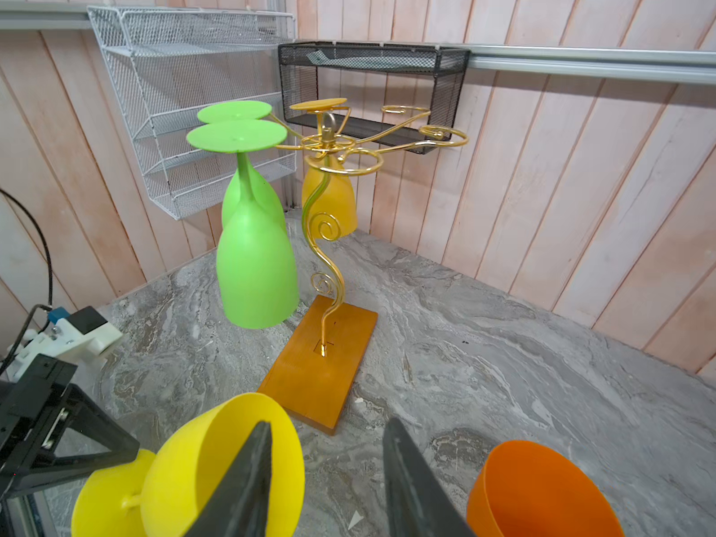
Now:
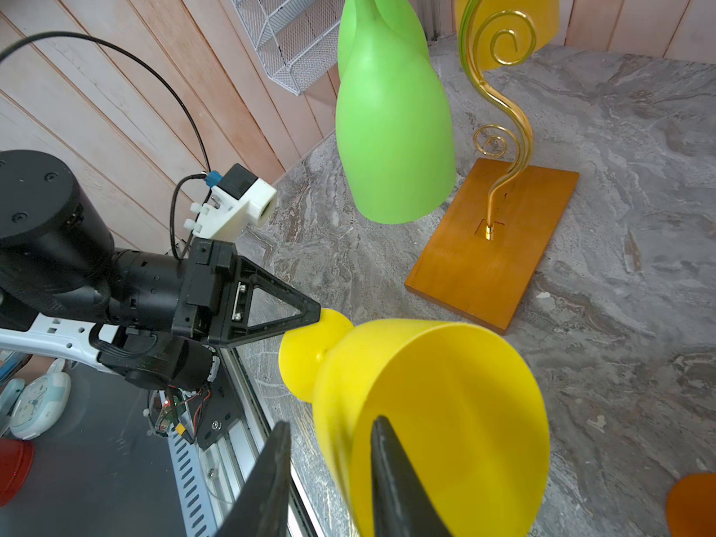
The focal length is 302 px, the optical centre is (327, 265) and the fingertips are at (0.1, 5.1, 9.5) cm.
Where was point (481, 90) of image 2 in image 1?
[314, 250]
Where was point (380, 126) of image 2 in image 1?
[251, 260]
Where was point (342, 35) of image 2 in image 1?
[228, 199]
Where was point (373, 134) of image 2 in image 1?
[246, 264]
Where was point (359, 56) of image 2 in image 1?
[239, 216]
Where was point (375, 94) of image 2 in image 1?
[248, 240]
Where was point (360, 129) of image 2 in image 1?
[237, 259]
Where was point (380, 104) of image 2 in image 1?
[251, 246]
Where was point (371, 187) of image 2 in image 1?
[240, 300]
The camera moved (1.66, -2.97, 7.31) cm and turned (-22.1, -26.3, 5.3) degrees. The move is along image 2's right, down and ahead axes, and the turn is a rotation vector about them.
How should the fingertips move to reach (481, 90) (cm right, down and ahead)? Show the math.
Same point in image 1: (314, 250)
Lens distortion: small, but non-square pixels can throw off triangulation
Depth by eye ~ 24.6 cm
Right of the camera ~ 12.7 cm
Down from the camera ~ -13.3 cm
From the fingertips = (right, down, depth) - fingertips = (12.7, -13.3, 24.6) - (0.1, 5.1, 9.5) = (12.6, -18.4, 15.1) cm
Between the fingers? no
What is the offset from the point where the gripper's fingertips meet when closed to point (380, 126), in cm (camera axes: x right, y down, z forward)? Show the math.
Same point in image 1: (251, 260)
Lens distortion: small, but non-square pixels can throw off triangulation
Depth by eye ~ 18.4 cm
Right of the camera ~ 3.3 cm
Down from the camera ~ -8.0 cm
From the fingertips = (right, down, depth) - fingertips = (3.3, -8.0, 18.4) - (0.1, 5.1, 9.5) = (3.2, -13.1, 8.9) cm
Between the fingers? no
